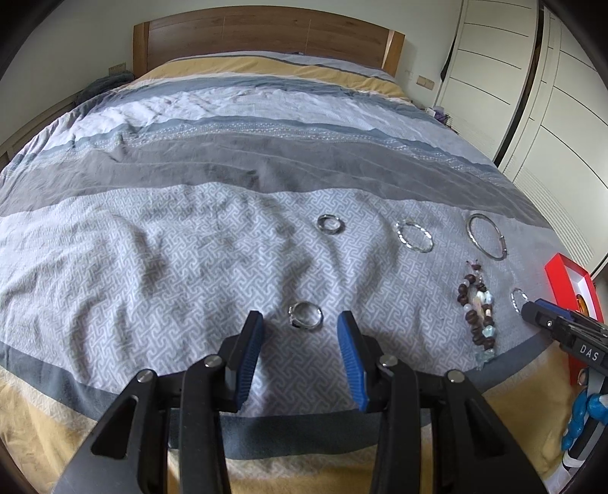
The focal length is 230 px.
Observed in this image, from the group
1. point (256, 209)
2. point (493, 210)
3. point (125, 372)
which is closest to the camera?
point (125, 372)

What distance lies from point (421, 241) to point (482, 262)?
8.1 centimetres

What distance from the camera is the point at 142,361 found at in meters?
0.093

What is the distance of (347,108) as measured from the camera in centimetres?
51.4

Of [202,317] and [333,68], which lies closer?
[202,317]

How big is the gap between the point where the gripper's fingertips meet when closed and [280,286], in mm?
24

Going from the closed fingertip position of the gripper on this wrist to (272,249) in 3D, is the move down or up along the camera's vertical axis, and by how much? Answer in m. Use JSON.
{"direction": "up", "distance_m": 0.039}

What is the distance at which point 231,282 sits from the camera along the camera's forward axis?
13.8 centimetres

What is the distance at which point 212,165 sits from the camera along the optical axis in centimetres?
21.8

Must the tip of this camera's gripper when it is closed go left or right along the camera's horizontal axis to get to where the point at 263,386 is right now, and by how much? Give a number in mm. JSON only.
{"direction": "left", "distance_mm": 18}

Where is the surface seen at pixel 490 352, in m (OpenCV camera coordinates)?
(0.149, 0.076, 0.126)

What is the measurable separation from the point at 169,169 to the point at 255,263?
159 millimetres

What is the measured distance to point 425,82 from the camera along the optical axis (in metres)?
1.279

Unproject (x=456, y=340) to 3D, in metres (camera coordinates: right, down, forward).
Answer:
(0.112, 0.061, 0.134)

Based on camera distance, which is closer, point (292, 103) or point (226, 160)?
point (226, 160)

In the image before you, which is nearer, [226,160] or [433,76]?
[226,160]

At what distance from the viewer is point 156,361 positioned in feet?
0.313

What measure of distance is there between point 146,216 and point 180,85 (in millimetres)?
815

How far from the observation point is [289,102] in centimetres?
47.6

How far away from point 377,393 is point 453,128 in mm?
1967

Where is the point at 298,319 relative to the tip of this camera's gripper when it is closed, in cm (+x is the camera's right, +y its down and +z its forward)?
(-0.1, 0.2, 0.1)

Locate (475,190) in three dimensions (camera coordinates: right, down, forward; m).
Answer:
(0.296, -0.110, 0.302)

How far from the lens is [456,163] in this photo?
1.264 feet

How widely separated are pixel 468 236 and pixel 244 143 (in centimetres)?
29.3

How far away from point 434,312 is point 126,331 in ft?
0.663

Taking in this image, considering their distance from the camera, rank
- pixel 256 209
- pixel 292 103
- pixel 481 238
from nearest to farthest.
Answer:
pixel 256 209 < pixel 481 238 < pixel 292 103

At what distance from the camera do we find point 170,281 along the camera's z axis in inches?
5.09
